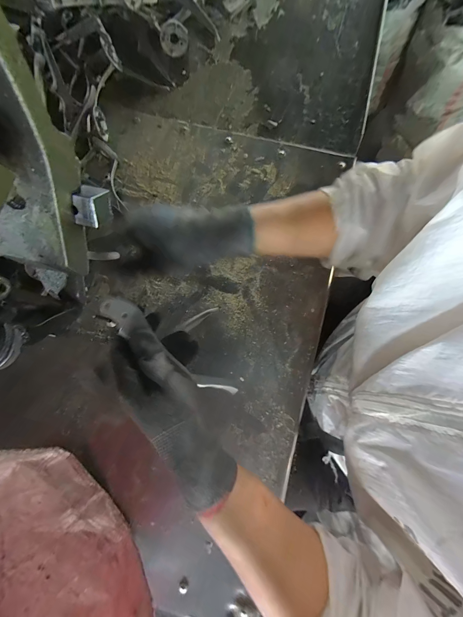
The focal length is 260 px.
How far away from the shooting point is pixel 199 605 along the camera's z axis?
298 millimetres

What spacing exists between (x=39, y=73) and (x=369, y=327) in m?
0.568

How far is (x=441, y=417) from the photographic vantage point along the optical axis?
0.539ft

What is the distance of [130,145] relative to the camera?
40.5 cm

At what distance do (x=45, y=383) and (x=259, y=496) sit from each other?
301 mm

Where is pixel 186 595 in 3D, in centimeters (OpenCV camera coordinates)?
(-5.2, 33.6, 29.9)

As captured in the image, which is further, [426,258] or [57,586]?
[57,586]

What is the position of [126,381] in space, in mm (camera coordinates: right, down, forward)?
(-88, 61, 214)

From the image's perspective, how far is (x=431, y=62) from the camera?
75.9 cm

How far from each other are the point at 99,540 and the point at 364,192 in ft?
1.622

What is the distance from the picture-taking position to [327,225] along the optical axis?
266 millimetres

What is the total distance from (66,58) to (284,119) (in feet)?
1.157

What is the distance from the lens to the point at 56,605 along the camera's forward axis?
11.69 inches

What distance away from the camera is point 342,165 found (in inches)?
15.60

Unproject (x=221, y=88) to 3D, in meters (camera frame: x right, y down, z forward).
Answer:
(-0.018, -0.370, 0.431)

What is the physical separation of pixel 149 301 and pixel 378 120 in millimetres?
1289

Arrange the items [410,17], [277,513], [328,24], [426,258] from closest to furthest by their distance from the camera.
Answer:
[426,258] < [277,513] < [328,24] < [410,17]

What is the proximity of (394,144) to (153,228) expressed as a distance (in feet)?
4.049

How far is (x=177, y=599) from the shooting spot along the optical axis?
0.977ft

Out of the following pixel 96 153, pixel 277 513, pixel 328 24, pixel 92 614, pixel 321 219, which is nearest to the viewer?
pixel 277 513

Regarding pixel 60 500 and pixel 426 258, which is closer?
pixel 426 258

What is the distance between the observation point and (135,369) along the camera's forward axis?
217 mm

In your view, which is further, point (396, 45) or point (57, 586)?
point (396, 45)
